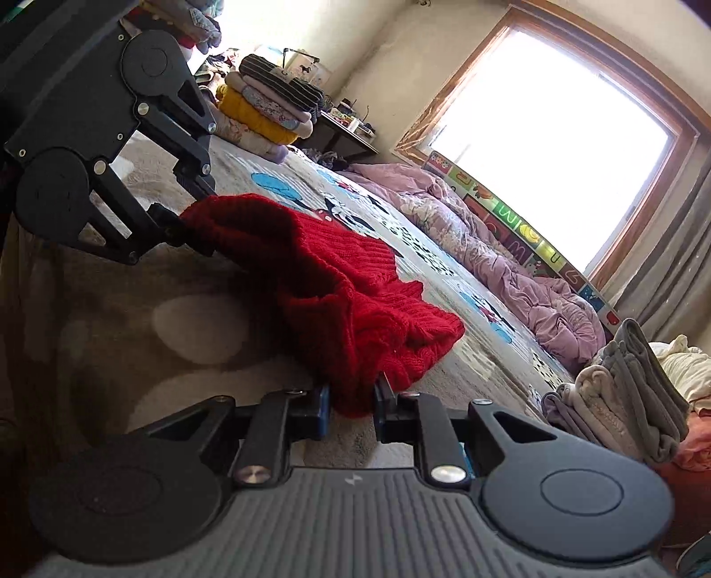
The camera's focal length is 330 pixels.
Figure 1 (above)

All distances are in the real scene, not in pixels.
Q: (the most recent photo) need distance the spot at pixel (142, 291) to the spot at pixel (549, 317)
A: 158 cm
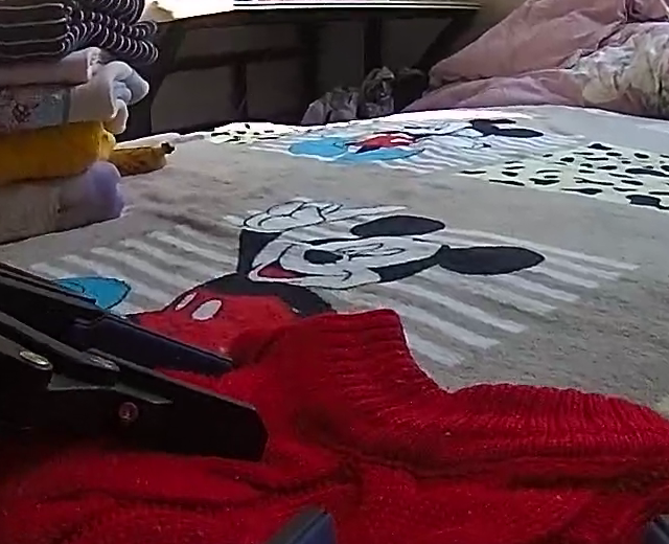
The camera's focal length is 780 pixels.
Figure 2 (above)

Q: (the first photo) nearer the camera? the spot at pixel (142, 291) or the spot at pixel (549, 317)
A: the spot at pixel (142, 291)
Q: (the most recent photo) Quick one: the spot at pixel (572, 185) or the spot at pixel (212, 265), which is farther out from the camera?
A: the spot at pixel (572, 185)
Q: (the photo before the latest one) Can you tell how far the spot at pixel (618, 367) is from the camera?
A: 42 cm
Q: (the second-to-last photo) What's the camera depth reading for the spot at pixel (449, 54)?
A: 180 cm
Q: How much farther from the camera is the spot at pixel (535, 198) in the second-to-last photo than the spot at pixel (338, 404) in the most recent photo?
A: 153 cm
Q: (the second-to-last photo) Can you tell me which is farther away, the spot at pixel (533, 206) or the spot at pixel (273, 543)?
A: the spot at pixel (533, 206)
